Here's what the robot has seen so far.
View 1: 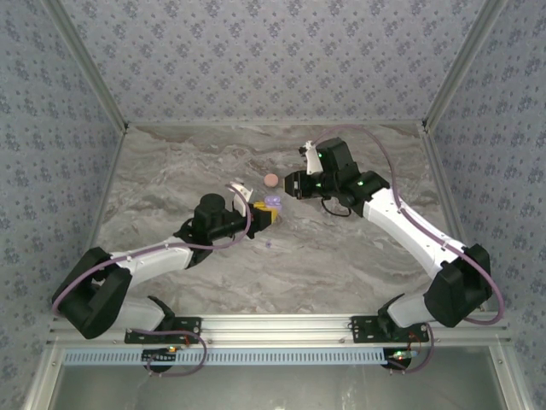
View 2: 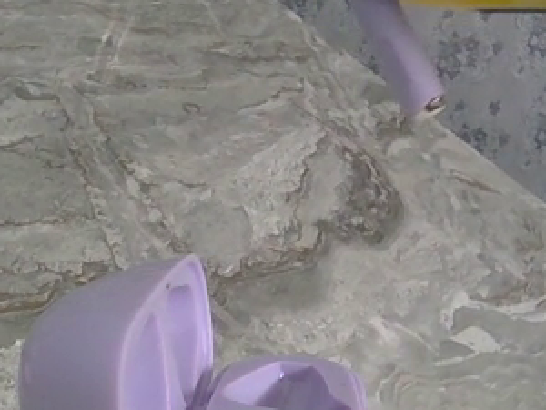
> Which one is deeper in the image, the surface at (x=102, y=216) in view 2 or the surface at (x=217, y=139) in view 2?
The surface at (x=217, y=139) in view 2.
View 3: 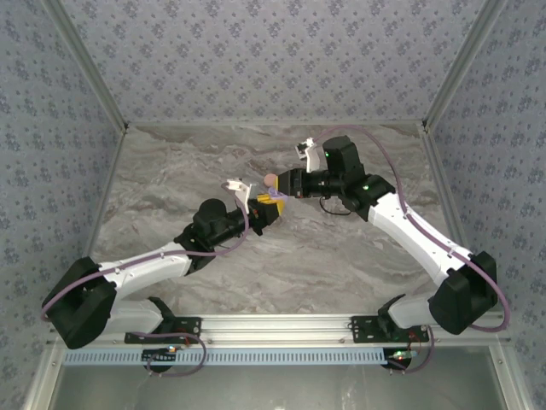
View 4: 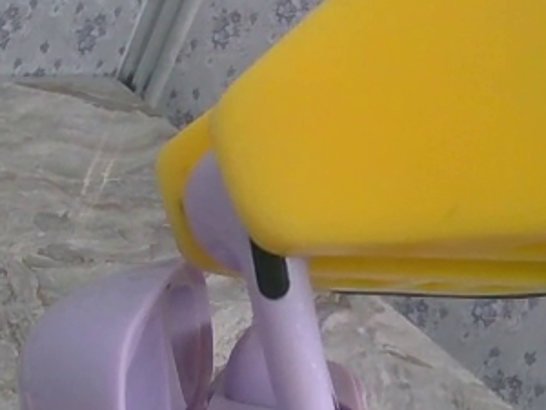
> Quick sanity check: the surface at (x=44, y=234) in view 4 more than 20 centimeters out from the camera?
Yes.
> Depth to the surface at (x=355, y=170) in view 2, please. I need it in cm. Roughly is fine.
51 centimeters.
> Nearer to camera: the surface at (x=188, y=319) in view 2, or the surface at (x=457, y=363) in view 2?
The surface at (x=188, y=319) in view 2.
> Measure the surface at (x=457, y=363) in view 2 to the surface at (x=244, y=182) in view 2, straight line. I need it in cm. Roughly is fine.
16 centimeters.
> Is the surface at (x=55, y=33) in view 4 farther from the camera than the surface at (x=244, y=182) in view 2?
Yes.
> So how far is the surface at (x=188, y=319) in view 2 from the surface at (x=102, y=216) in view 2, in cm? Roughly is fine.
29 centimeters.
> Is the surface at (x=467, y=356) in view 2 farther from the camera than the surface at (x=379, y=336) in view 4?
No.
